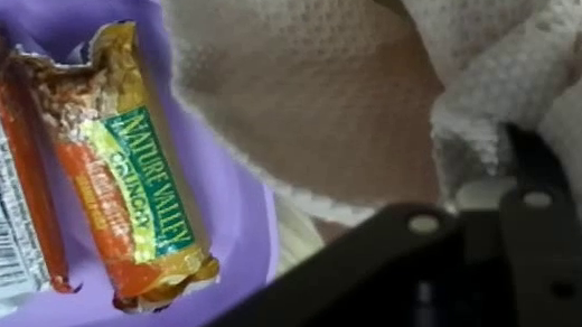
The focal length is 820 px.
Prompt: From the viewpoint of this shot, is the point at (x=171, y=215) under 70 centimeters away?
Response: Yep

Prompt: Depth of the point at (x=362, y=265) from the viewer (cm)? Reply in plain English.
Response: In camera coordinates, the point at (x=362, y=265) has a depth of 11.2 centimeters.

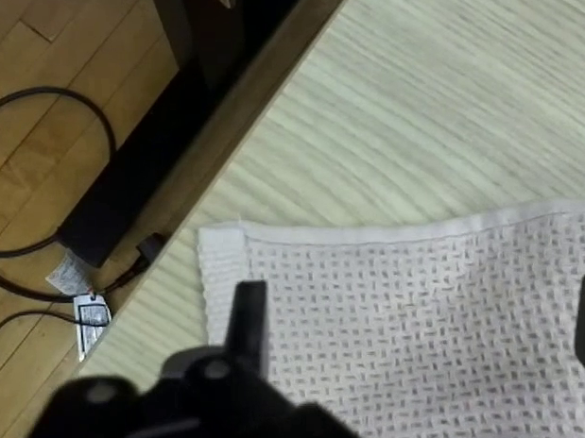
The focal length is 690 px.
Prompt: From the viewpoint of this shot, is the point at (x=229, y=222) under 37 centimeters away?
Response: Yep

Prompt: Depth of the point at (x=224, y=92) from the viewer (cm)? Reply in plain English.
Response: In camera coordinates, the point at (x=224, y=92) has a depth of 95.2 centimeters.

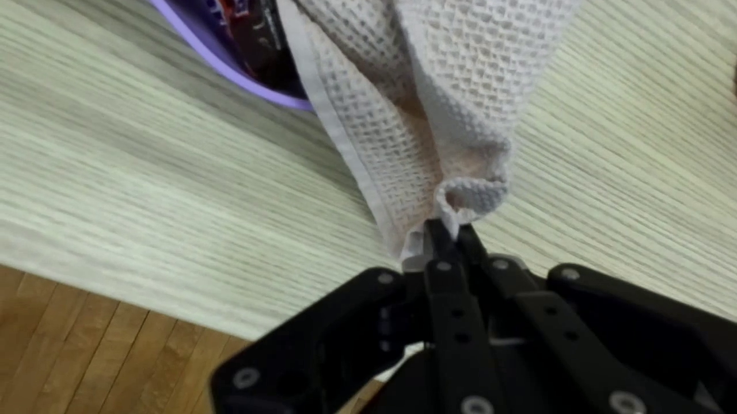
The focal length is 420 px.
Prompt: From the viewpoint of this shot, is the point at (x=7, y=322) under 200 centimeters away?
Response: Yep

Prompt: Depth of the point at (x=566, y=329) from the viewer (cm)? Reply in plain English.
Response: In camera coordinates, the point at (x=566, y=329) has a depth of 8.9 centimeters.

